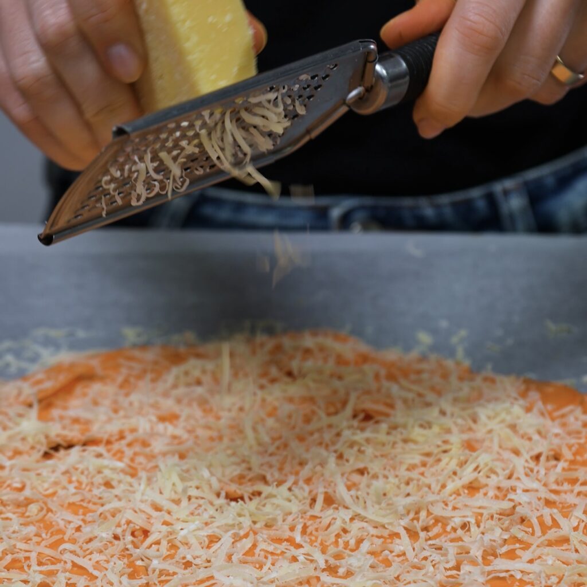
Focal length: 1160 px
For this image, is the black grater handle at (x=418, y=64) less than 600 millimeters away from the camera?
yes
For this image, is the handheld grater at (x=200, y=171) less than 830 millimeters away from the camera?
yes
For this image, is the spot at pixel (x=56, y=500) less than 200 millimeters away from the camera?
no
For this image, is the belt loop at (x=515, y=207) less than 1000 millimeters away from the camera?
yes
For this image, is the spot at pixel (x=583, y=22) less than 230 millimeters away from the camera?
no
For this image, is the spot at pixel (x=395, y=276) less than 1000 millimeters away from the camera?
yes
